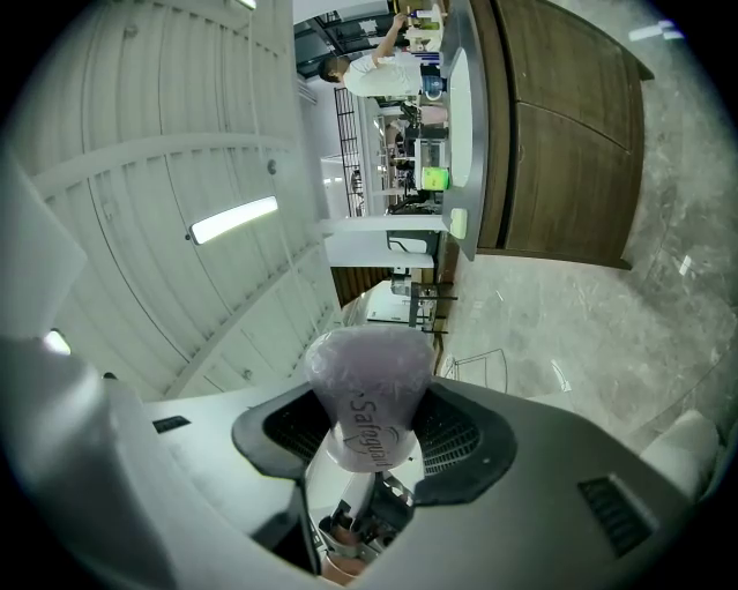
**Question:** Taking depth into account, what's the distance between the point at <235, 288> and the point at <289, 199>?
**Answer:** 1.72m

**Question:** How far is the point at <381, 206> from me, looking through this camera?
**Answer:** 7.20m

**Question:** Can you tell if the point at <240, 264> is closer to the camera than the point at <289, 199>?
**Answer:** yes

